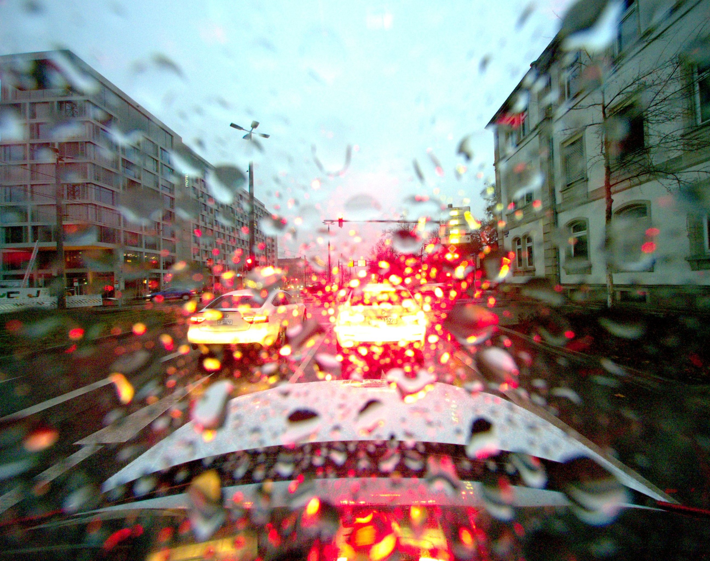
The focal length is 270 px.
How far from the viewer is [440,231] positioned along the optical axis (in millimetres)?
16341

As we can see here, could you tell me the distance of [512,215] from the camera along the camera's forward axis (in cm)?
1679

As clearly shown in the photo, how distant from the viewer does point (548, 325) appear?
6565 mm

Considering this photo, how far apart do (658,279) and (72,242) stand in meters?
61.5

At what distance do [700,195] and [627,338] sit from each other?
6.47m

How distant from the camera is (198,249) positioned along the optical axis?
6225 cm

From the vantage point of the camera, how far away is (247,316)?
525 cm

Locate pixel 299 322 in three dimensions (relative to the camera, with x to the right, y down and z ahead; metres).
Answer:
(-1.77, 1.25, 7.76)

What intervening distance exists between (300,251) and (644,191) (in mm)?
45050

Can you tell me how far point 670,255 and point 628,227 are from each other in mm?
2076

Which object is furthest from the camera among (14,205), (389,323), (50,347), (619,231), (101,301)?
(14,205)

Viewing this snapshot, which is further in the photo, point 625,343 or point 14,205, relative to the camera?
point 14,205

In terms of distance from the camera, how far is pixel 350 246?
69136mm

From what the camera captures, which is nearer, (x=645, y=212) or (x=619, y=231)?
(x=645, y=212)

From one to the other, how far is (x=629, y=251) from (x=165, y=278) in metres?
66.7

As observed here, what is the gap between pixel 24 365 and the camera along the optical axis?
540 centimetres

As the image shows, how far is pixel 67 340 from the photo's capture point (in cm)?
692

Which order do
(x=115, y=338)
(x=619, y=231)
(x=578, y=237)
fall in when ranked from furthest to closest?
(x=578, y=237) > (x=619, y=231) > (x=115, y=338)

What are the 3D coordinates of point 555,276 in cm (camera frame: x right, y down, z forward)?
(967, -11, 1315)

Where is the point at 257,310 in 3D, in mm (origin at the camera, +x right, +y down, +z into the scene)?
(-2062, 633, 5372)

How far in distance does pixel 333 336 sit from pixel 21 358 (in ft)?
21.6

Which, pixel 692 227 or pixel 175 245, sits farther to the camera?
pixel 175 245

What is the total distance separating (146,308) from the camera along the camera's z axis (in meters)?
18.2
